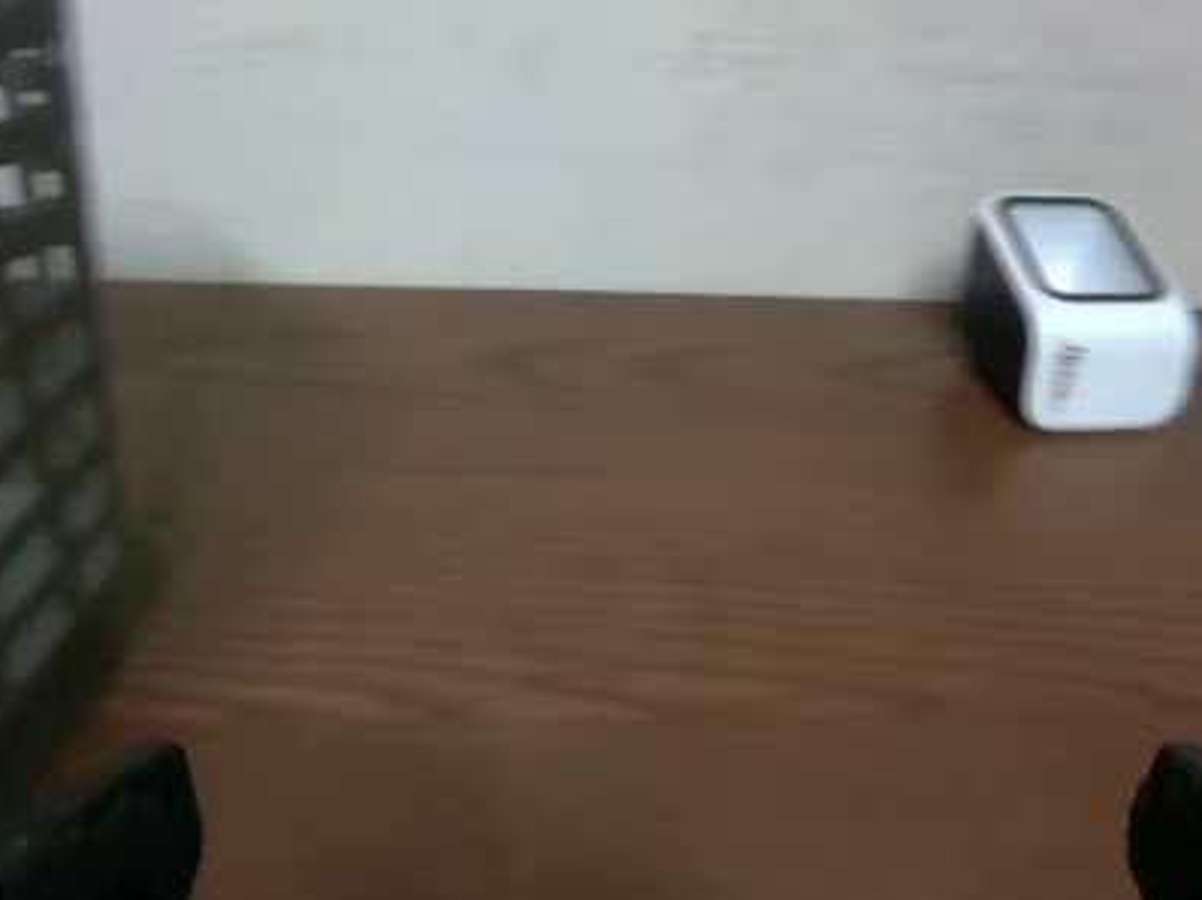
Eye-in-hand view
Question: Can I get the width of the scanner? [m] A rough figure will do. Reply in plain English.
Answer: To fit around the scanner, the fingers should spread 0.12 m.

